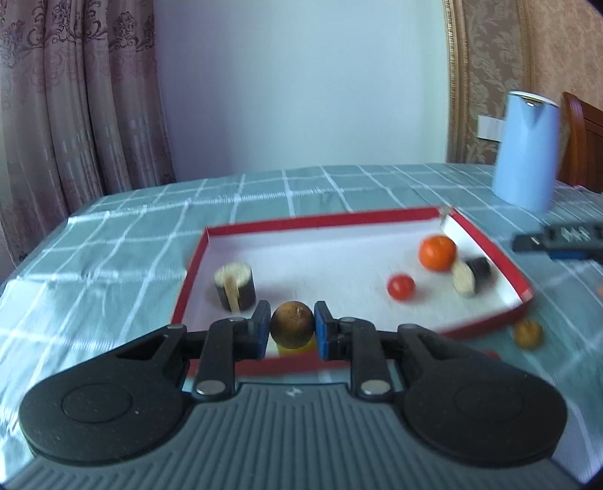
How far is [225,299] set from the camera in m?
0.234

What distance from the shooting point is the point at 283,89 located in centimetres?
101.0

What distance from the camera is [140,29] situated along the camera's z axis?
0.831 meters

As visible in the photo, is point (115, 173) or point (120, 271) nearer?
point (120, 271)

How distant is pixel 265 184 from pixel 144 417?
0.527 metres

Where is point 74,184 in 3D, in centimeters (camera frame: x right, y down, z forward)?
(-67.4, -16.8, 65.4)

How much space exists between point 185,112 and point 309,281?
1.143 meters

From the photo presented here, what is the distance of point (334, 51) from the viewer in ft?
2.964

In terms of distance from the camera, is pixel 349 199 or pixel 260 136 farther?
pixel 260 136

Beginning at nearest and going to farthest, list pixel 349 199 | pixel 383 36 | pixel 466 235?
pixel 466 235 → pixel 349 199 → pixel 383 36

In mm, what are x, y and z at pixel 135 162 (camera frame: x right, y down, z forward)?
(-676, -326, 1024)

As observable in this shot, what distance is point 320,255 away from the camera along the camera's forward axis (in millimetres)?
315

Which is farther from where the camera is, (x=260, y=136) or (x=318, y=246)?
(x=260, y=136)

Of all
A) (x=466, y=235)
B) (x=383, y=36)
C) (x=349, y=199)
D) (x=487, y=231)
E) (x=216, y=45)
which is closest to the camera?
(x=466, y=235)

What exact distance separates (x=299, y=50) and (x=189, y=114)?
1.807 feet

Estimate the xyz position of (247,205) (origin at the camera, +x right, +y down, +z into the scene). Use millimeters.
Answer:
(-77, -56, 455)

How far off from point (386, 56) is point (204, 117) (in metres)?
0.802

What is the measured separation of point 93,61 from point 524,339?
3.946 feet

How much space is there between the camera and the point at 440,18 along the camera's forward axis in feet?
2.407

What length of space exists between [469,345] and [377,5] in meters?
1.164

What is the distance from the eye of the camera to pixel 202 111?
109.2 cm

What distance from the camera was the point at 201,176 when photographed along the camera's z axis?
1.247m

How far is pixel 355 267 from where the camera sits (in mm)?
292
